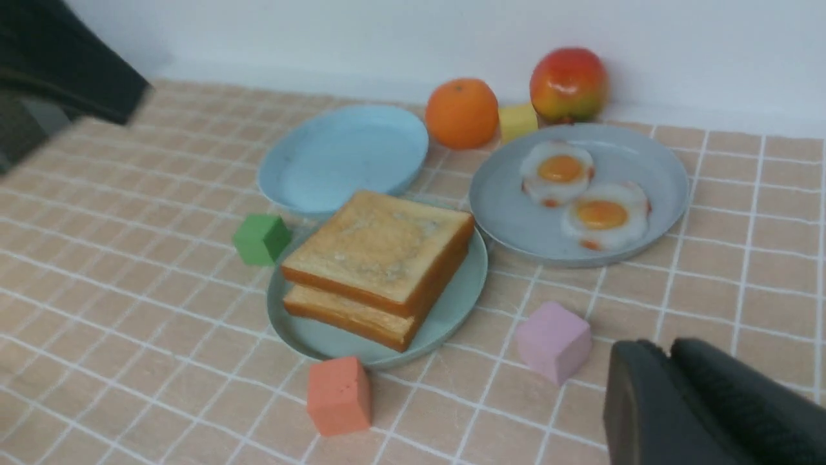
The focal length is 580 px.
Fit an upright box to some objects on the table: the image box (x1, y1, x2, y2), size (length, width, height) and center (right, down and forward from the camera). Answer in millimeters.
1. pink cube: [516, 302, 592, 386]; [41, 37, 35]; [97, 80, 399] mm
2. red cube: [307, 356, 371, 437]; [40, 37, 35]; [-48, 116, 407] mm

